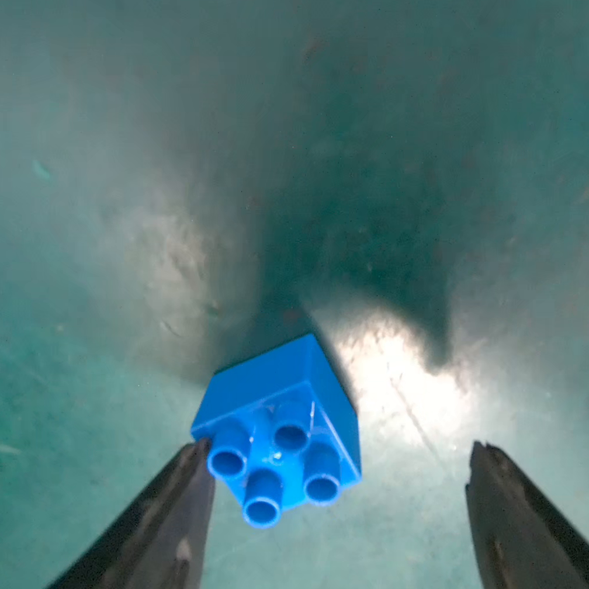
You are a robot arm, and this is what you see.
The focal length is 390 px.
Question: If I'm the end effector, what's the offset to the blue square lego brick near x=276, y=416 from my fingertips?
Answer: left 1.5 centimetres, up 1.4 centimetres and forward 0.2 centimetres

